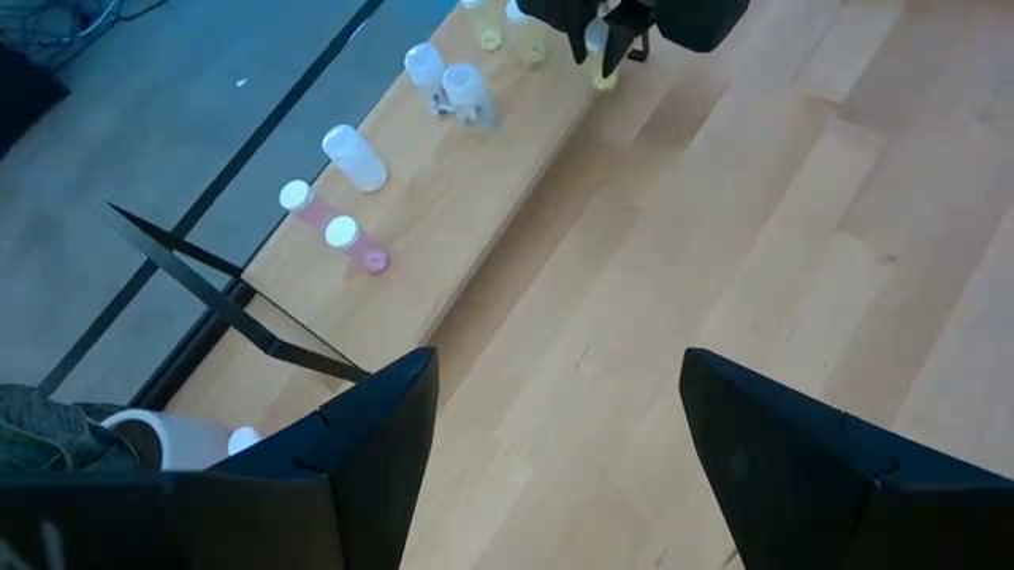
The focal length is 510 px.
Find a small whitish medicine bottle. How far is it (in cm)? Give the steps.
Position in the image: (350, 152)
Opposite edges: (330, 130), (381, 186)
Span in the image = sqrt((381 - 330)^2 + (186 - 130)^2) = 76 px
Actual span ≈ 6.6 cm
Depth = focal length * actual span / span in the image = 510 * 6.6 / 76 = 44.3 cm
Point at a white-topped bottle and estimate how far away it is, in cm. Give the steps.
Position in the image: (423, 60)
Opposite edges: (414, 46), (449, 115)
Span in the image = sqrt((449 - 414)^2 + (115 - 46)^2) = 77 px
Actual span ≈ 6.8 cm
Depth = focal length * actual span / span in the image = 510 * 6.8 / 77 = 45.0 cm
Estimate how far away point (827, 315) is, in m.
0.391
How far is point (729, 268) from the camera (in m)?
0.421
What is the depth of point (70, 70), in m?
2.326
